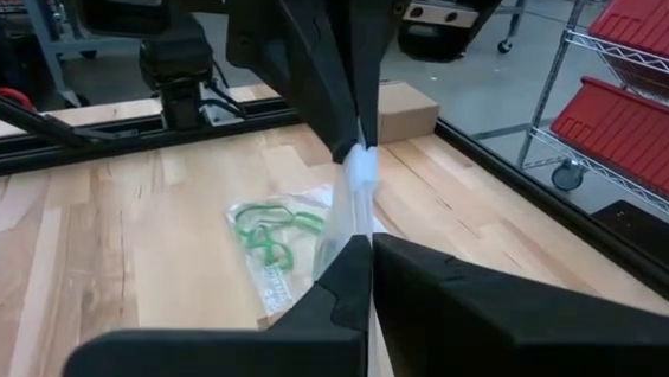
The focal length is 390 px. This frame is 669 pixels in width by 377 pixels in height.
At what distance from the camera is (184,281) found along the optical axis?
0.355 meters

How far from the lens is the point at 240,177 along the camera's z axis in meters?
0.495

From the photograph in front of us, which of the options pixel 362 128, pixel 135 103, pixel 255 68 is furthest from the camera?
pixel 135 103

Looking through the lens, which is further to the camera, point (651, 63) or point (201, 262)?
point (651, 63)

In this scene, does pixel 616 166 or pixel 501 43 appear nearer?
pixel 616 166

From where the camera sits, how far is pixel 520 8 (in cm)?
356.4

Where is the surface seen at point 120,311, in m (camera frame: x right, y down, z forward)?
(-0.183, 0.105, 0.326)

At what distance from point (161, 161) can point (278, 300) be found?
0.955 ft

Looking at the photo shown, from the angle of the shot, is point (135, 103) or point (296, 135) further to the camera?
point (135, 103)

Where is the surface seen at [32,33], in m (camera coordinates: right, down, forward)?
(-1.947, -0.995, 2.418)

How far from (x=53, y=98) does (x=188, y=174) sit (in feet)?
7.732

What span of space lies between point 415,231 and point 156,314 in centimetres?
26.6

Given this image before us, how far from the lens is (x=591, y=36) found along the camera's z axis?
1.157 meters

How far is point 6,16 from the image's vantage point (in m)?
2.415

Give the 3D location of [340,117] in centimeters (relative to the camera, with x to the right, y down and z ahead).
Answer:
(0.2, -2.3, 12.5)

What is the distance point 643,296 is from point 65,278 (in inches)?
21.45

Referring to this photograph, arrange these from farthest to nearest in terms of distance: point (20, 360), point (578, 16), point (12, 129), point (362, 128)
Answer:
point (578, 16) > point (12, 129) > point (20, 360) > point (362, 128)

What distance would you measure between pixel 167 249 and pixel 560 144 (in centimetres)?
140.9

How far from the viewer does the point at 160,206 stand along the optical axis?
1.442ft

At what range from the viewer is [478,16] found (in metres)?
0.189

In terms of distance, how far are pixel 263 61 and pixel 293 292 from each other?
240mm

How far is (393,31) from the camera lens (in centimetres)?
16.3

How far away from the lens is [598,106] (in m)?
1.250
